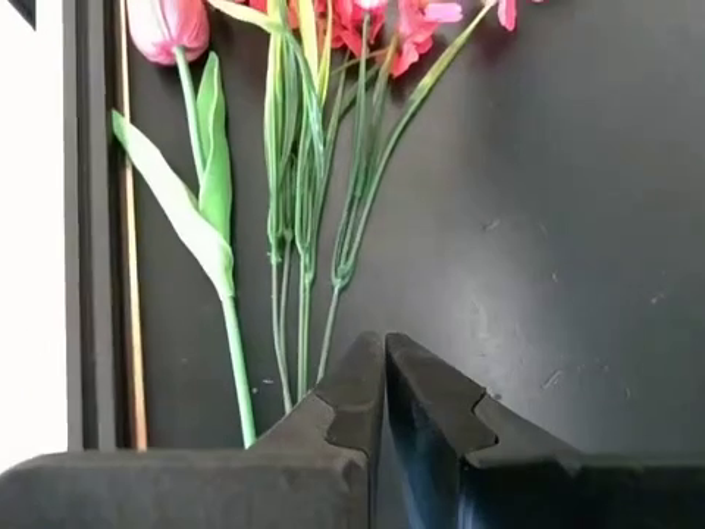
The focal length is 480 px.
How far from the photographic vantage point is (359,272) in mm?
209

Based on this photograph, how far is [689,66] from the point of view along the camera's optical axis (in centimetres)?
23.3

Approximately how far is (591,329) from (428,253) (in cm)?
7.7

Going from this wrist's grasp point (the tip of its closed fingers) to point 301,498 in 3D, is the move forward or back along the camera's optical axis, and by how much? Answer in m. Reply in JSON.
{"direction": "back", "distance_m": 0.074}

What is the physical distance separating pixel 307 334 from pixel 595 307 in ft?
0.411

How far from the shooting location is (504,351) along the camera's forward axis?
203 millimetres

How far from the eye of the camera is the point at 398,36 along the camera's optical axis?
0.705 feet

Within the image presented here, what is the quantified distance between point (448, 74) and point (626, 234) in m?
0.111

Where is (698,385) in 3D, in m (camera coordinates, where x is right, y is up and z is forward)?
(0.145, -0.051, 0.201)

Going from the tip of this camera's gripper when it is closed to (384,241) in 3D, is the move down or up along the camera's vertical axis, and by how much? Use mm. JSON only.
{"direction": "up", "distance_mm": 30}

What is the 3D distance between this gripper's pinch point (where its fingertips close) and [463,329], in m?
0.103

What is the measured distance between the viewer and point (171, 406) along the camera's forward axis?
196mm

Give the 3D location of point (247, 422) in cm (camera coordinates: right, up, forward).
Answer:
(-4.3, -6.4, 19.1)

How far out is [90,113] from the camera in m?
0.211

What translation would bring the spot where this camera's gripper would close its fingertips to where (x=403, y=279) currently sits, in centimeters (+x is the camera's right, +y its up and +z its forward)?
(1.4, 1.3, 9.9)

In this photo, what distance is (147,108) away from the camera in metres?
0.222

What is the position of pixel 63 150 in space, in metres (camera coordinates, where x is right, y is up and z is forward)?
(-0.127, 0.050, 0.205)

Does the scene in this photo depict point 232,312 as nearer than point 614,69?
Yes

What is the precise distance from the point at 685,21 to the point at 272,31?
204 mm

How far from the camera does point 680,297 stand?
209 mm

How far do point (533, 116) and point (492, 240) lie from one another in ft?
0.213

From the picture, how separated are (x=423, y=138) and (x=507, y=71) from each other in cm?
5.5

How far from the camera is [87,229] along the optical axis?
0.651 feet
